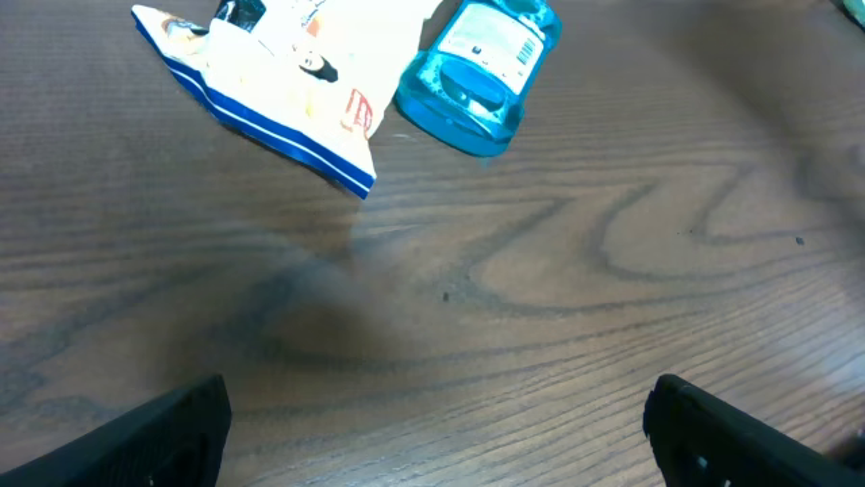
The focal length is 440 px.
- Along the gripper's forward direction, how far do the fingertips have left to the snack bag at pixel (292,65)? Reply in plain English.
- 150 millimetres.
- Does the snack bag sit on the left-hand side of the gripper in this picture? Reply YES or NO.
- YES
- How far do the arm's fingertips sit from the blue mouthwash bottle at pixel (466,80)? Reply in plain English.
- Around 211 millimetres to the blue mouthwash bottle at pixel (466,80).
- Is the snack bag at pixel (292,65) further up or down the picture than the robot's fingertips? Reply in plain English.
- In the picture, the snack bag at pixel (292,65) appears further up.
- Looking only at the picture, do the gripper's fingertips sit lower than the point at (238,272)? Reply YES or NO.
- YES.
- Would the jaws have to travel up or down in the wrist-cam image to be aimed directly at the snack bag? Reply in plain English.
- Up, as the camera sees it.
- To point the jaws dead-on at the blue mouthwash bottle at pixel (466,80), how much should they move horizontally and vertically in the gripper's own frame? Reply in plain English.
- The alignment correction needed for the blue mouthwash bottle at pixel (466,80) in gripper coordinates is 18 millimetres right and 45 millimetres up.
